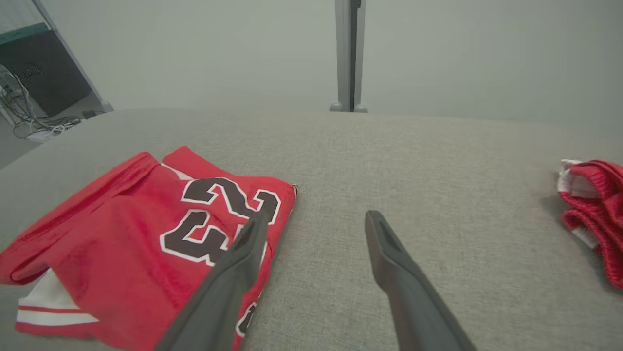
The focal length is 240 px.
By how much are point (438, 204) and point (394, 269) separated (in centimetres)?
18.0

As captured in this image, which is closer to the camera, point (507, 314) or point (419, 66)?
point (507, 314)

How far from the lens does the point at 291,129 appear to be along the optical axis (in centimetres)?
36.0

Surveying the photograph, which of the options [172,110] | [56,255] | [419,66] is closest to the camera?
[56,255]

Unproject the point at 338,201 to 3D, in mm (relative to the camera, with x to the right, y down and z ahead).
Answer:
(28, 7, 241)

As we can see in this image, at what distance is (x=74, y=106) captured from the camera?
1.62 metres

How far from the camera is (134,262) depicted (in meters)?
0.16

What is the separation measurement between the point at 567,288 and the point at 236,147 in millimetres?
360

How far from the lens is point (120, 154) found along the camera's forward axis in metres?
0.36

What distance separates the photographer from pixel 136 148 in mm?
368

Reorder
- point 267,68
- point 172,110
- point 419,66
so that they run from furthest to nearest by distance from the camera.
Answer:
point 267,68 → point 419,66 → point 172,110

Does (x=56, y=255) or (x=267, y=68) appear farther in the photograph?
(x=267, y=68)

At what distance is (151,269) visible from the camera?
0.16 meters

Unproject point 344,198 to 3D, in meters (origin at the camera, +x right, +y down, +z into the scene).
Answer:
(0.034, 0.004, 0.243)

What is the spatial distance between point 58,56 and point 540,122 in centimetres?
256.0

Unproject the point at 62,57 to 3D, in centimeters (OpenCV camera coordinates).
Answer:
(-167.0, -92.0, 152.7)

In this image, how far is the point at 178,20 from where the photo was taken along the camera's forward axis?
2.234 feet

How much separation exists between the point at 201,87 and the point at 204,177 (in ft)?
2.27

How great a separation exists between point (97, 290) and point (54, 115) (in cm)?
223.8

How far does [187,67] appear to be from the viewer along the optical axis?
2.547 feet

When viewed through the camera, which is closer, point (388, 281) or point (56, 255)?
point (388, 281)

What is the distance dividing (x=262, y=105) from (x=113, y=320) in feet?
2.48

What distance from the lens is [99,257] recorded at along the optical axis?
153mm
